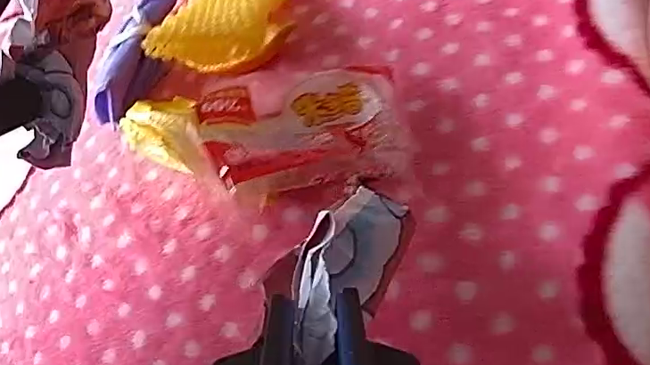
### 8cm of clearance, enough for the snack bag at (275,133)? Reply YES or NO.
YES

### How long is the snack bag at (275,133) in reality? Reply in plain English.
Around 7.4cm, longest side.

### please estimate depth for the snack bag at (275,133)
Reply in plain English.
20.3cm.

